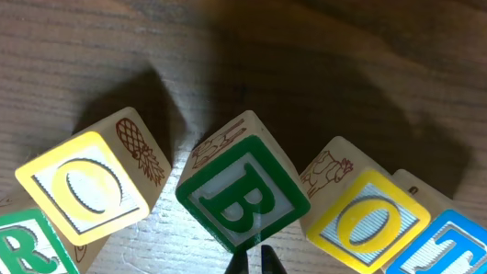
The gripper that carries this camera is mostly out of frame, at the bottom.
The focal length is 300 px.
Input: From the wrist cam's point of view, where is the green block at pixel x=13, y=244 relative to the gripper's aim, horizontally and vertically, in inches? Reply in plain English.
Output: Needs 2.9 inches left and 0.4 inches up to point at the green block at pixel x=13, y=244.
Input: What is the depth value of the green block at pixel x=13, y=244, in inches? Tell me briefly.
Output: Close to 3.7 inches.
